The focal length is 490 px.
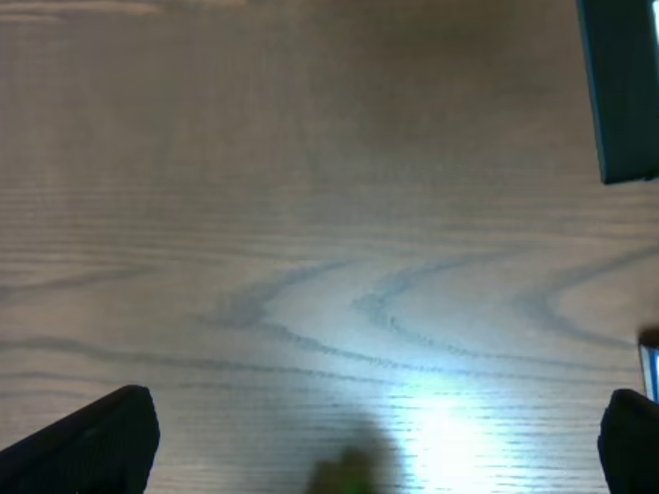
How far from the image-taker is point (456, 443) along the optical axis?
338 mm

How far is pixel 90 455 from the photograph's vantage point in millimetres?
81

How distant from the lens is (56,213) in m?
0.38

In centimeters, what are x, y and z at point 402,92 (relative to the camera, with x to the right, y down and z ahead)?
(5.0, -10.5, 32.6)

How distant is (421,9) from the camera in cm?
32.0

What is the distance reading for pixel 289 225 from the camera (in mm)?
346

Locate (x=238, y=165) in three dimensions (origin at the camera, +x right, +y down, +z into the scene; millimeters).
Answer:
(-63, -58, 349)

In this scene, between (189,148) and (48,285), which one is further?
(48,285)

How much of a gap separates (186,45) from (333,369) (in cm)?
25.1

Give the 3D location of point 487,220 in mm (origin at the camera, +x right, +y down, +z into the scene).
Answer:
(108, -18, 323)

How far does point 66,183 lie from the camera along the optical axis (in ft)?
1.22

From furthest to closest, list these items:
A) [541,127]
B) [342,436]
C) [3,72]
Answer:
[3,72]
[342,436]
[541,127]

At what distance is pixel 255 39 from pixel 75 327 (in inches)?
9.81

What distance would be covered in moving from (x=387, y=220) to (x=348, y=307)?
67 millimetres

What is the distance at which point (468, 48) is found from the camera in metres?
0.32

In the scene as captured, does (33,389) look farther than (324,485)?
Yes

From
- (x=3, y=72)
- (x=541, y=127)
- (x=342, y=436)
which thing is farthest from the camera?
(x=3, y=72)

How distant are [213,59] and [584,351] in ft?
1.07

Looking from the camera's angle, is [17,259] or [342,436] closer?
[342,436]

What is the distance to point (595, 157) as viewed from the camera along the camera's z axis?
0.31 meters

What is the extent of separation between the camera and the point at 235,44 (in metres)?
0.34

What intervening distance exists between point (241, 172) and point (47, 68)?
0.16 m

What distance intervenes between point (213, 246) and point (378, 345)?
0.449 ft
